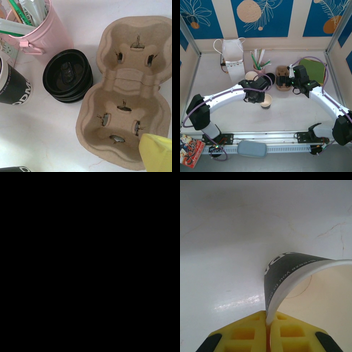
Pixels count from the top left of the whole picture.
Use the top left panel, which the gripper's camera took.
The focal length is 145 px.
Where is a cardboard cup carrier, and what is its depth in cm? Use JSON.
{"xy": [130, 92], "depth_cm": 19.1}
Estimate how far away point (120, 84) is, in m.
0.20
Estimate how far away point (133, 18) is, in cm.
22.1
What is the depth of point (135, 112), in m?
0.22
